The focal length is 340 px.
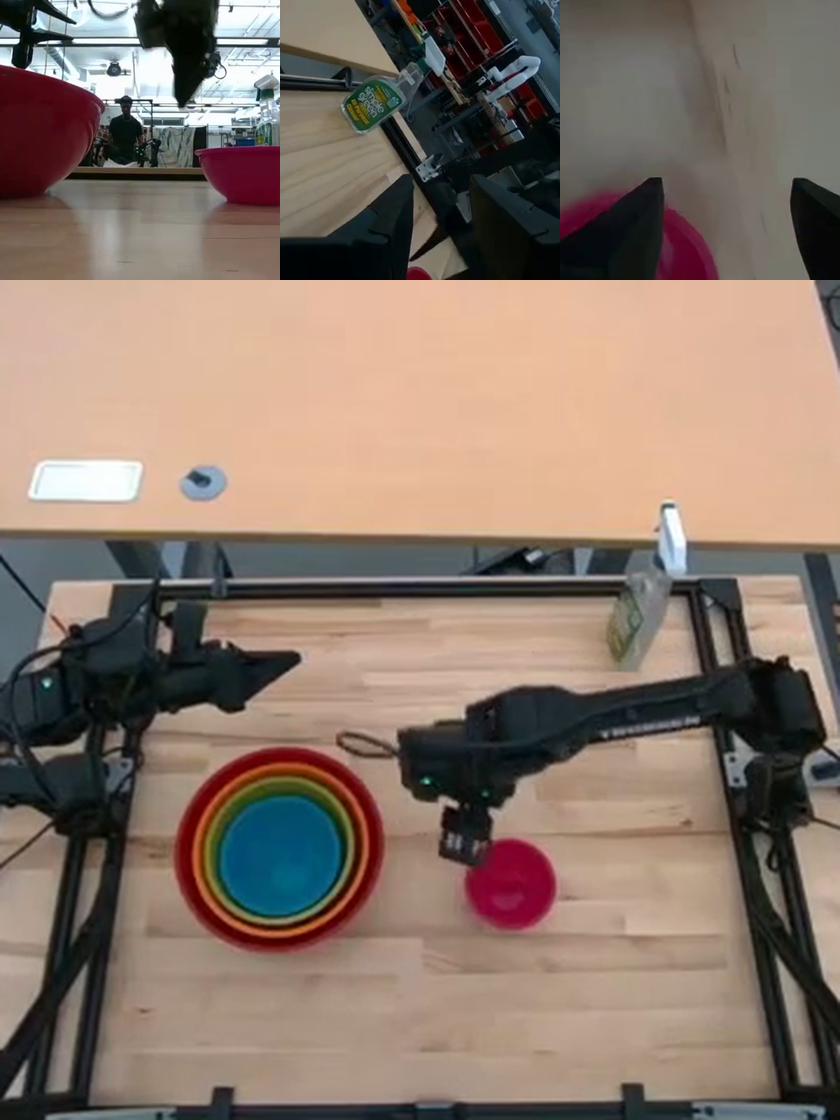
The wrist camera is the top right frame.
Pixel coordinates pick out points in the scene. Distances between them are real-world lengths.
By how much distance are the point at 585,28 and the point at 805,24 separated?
0.473 ft

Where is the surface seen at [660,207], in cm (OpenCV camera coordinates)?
(-1.1, 1.9, 9.5)

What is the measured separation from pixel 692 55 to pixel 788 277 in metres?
0.168

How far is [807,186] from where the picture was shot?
0.098 meters

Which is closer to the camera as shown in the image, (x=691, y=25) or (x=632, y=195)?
(x=632, y=195)

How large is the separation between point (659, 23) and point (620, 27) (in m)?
0.026

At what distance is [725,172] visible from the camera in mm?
230

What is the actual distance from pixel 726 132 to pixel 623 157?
2.89 inches

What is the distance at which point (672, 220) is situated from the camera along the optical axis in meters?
0.239

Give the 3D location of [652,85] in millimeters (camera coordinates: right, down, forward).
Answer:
(-32, -37, 225)

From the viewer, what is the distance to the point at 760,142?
22.5 cm

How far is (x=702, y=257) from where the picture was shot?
0.793 feet

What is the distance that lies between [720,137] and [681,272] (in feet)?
0.338

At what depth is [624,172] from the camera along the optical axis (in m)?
0.236

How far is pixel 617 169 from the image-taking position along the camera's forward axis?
9.29 inches

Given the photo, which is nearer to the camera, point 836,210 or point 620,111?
point 836,210

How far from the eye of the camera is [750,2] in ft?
0.694

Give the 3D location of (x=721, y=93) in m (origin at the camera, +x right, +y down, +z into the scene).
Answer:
(0.014, -0.031, 0.222)

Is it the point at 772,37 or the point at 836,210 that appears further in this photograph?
the point at 772,37

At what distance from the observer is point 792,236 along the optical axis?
0.765ft

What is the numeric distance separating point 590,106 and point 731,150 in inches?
4.01
